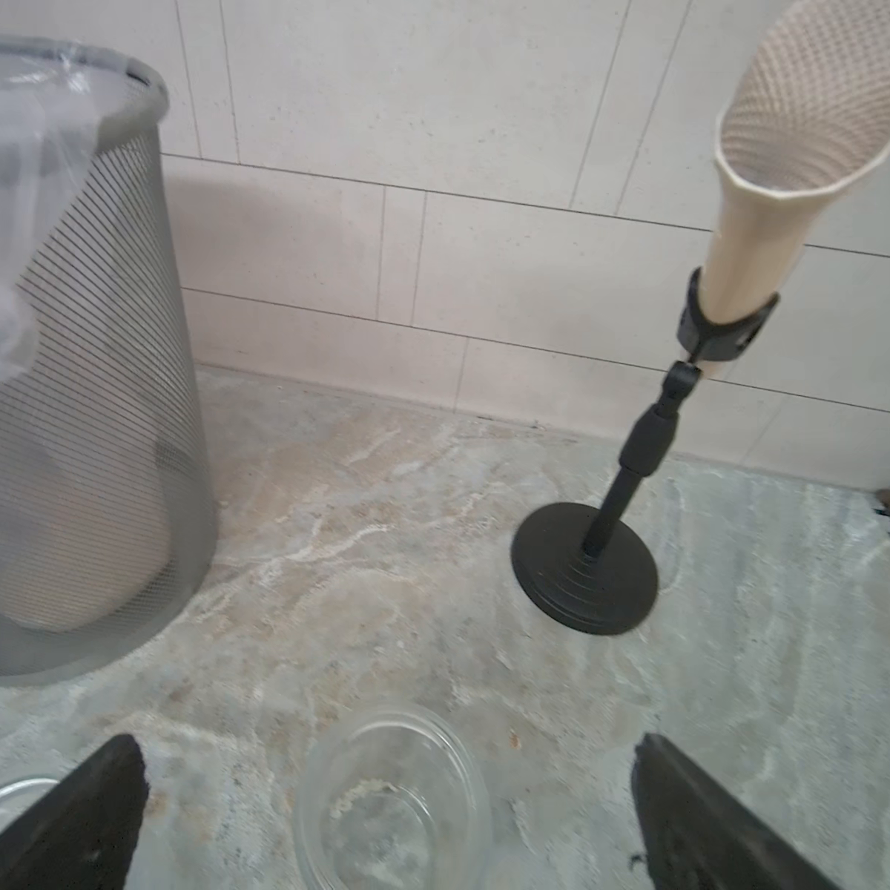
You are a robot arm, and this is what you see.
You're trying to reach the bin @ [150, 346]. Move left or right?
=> left
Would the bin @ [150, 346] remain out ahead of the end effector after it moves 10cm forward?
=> yes
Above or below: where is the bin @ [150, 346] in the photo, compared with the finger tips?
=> above
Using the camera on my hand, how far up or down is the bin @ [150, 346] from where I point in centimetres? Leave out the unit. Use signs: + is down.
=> -2.5
